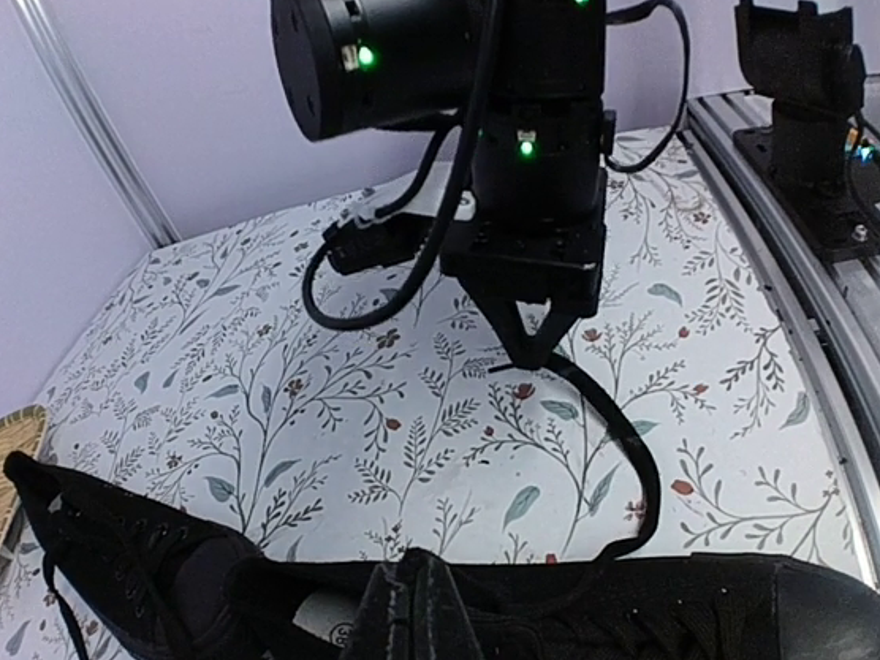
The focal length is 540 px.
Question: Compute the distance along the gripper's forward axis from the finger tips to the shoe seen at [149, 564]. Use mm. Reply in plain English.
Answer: Only counting the approach direction, the shoe seen at [149, 564] is forward of the fingertip plane by 90 millimetres.

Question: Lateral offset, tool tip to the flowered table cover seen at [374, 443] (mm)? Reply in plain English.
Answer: Relative to the jaws, the side-to-side position of the flowered table cover seen at [374, 443] is 22 millimetres left.

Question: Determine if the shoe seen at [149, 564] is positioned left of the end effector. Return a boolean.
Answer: True

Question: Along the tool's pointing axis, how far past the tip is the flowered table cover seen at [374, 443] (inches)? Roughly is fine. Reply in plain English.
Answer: For the fingertips to be even with the flowered table cover seen at [374, 443], the arm must advance 7 inches.

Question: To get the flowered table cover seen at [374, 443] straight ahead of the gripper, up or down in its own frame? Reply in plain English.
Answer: In gripper coordinates, pointing straight at the flowered table cover seen at [374, 443] requires the gripper to move down.

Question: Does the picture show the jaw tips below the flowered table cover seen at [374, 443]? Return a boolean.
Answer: True.

